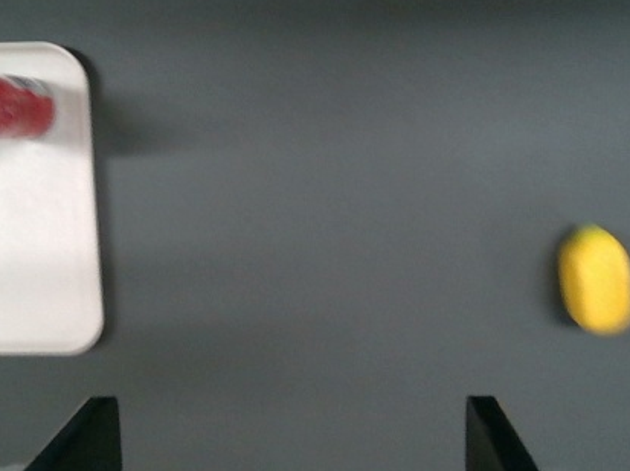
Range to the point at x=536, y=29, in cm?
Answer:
48.2 cm
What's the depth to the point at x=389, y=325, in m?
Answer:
0.529 m
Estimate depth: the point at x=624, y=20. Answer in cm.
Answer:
47.9 cm
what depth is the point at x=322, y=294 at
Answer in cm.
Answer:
52.5 cm
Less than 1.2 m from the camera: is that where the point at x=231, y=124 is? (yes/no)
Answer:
yes
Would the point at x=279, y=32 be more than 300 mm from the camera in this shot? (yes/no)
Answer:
yes
